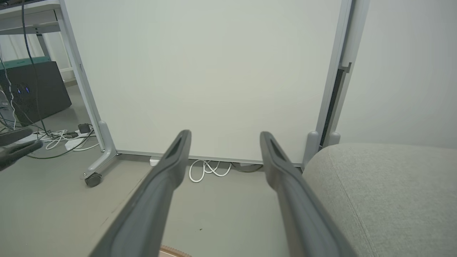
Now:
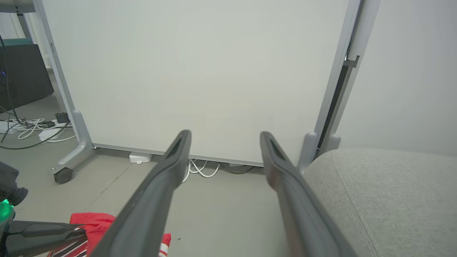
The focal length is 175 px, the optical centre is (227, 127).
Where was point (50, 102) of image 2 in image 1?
[69, 114]
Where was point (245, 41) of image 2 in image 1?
[249, 55]
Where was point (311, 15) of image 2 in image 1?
[306, 30]
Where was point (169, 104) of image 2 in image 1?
[184, 112]
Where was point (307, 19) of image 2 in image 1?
[303, 33]
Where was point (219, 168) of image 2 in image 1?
[231, 168]
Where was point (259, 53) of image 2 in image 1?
[262, 64]
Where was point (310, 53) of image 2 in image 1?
[307, 62]
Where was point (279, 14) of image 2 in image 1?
[278, 30]
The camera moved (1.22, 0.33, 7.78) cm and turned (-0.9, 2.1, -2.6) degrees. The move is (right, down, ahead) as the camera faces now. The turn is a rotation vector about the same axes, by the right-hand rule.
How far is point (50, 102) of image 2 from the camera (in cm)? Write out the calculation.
Same point in image 1: (69, 114)
Lens distortion: too large to triangulate
Depth: about 148.6 cm
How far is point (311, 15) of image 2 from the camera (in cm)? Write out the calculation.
Same point in image 1: (306, 30)
Lens distortion: small
Corrected for the turn = (306, 30) rotated by (0.9, -2.1, 2.6) degrees = (303, 32)
Disparity in y = 32 - 15 = 17 px
Pixels from centre = 32 - 127 = -95 px
Depth = (focal length * move down - pixels from centre * move ahead) / disparity = (175 * 0.33 - (-95) * 7.78) / 17 = (57.75 - (-739.1)) / 17 = 796.85 / 17 = 46.9 cm
